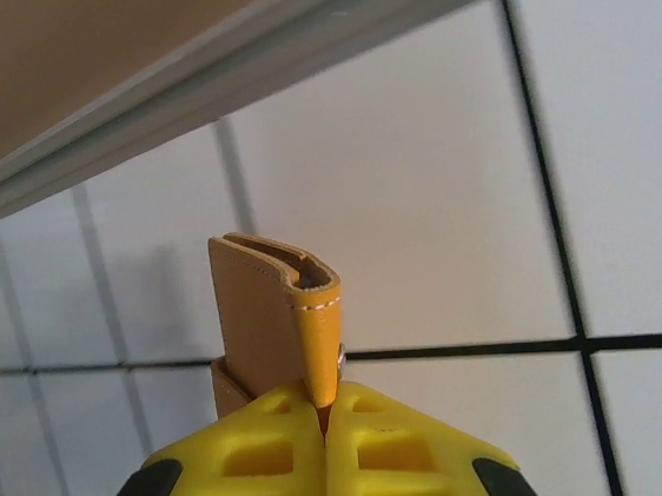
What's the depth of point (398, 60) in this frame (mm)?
131mm
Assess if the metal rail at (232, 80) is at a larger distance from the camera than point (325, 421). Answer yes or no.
Yes
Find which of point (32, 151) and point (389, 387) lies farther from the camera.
Point (32, 151)
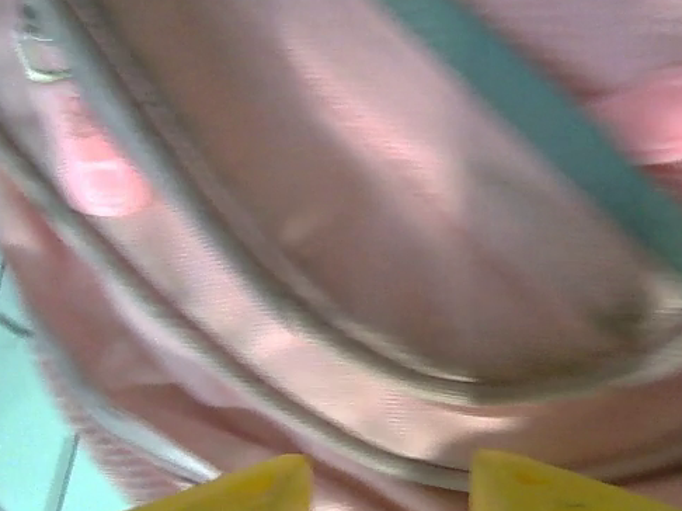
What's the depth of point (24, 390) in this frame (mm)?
309mm
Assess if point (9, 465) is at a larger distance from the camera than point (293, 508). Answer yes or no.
Yes
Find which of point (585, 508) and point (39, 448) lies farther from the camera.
Point (39, 448)
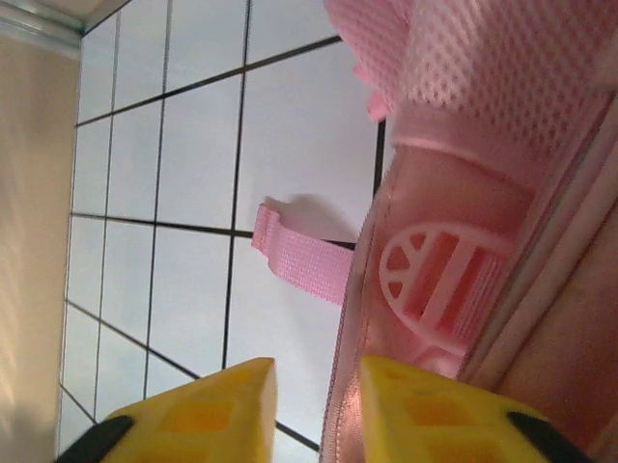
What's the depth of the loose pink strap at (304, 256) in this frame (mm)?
193mm
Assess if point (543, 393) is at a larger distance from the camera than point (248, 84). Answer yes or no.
No
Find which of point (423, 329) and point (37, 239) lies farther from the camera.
Point (37, 239)
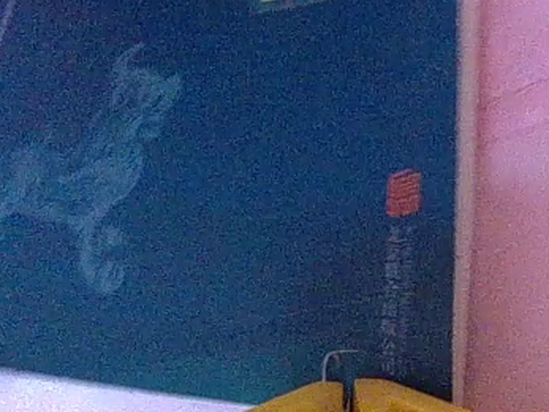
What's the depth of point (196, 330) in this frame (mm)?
128mm
